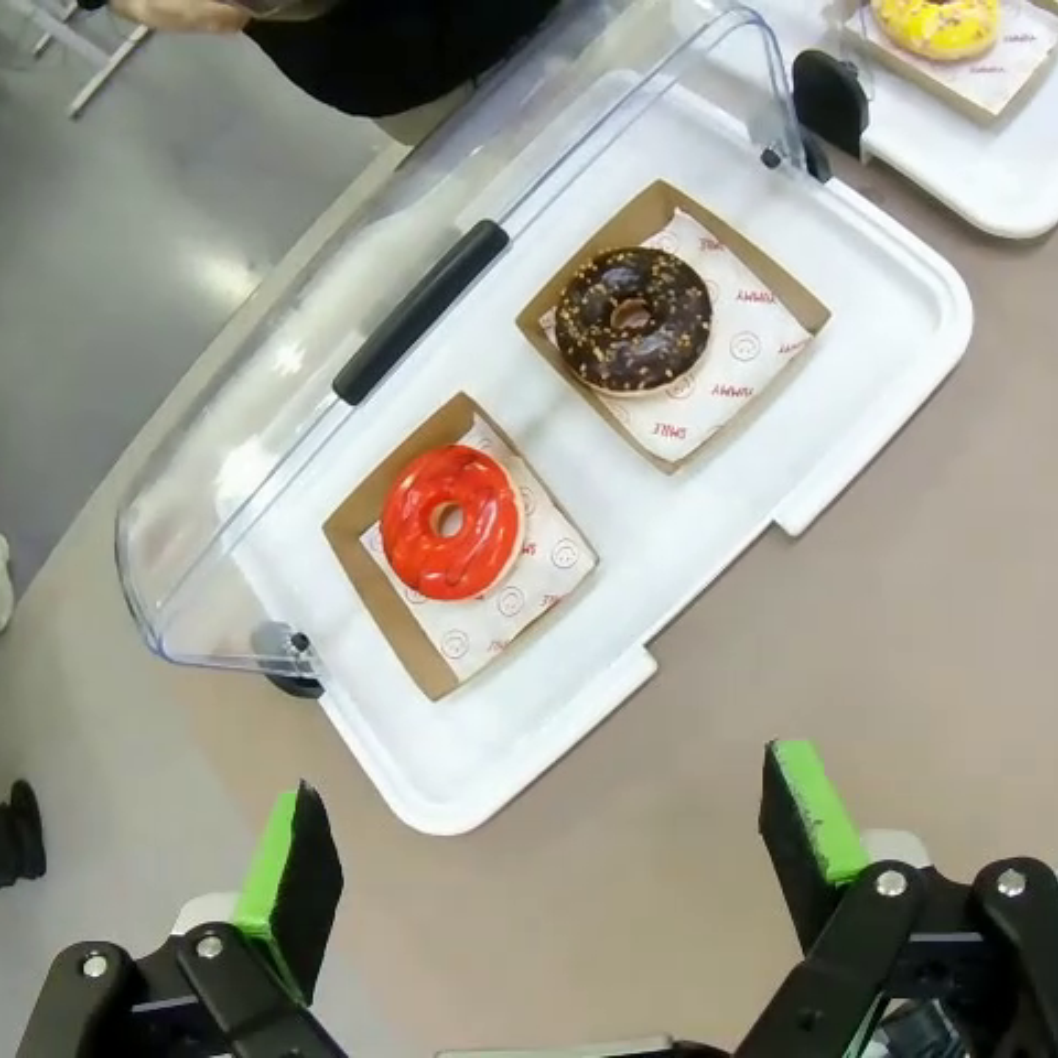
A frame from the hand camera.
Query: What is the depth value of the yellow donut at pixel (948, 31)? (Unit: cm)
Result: The yellow donut at pixel (948, 31) sits about 37.5 centimetres away.
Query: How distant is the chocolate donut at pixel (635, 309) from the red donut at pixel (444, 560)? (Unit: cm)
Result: Roughly 18.7 centimetres.
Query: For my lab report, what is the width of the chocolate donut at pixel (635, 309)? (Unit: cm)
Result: Just about 9.0 centimetres.
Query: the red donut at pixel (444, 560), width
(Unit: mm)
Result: Around 91 millimetres, I'd say.
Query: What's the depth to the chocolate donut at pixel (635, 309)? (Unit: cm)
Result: The chocolate donut at pixel (635, 309) sits about 45.0 centimetres away.
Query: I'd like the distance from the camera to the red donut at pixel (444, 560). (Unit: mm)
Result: 468 millimetres from the camera.
